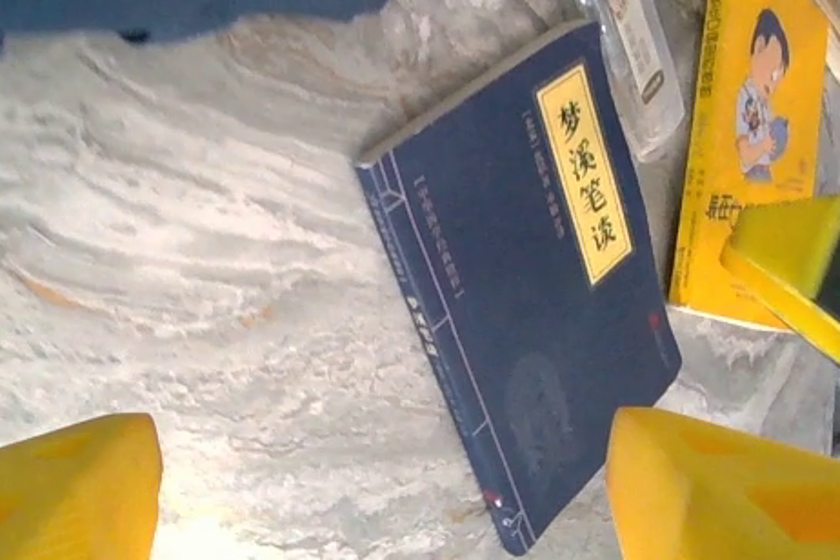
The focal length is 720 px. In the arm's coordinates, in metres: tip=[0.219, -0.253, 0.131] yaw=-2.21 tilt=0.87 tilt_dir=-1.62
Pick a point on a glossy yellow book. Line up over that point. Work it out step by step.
Glossy yellow book: at (753, 135)
Going straight down, the gripper lands at: (49, 313)
Error right in the picture ≈ 0.380 m
Error up in the picture ≈ 0.054 m
Picture right, in the arm's axes = (cos(yaw), sin(yaw)) = (cos(-2.21), sin(-2.21)) = (-0.597, -0.803)
Picture up, in the arm's axes = (-sin(yaw), cos(yaw)) = (0.803, -0.597)
Move = error right · picture right + error up · picture up = 0.380 · (-0.597, -0.803) + 0.054 · (0.803, -0.597) = (-0.183, -0.337) m
Goal = tip + move = (0.219, -0.253) + (-0.183, -0.337) = (0.036, -0.590) m
Distance to move = √((-0.183)² + (-0.337)²) = 0.383 m
Lined up before moving (within 0.02 m)? 0.383 ≥ 0.02, so no
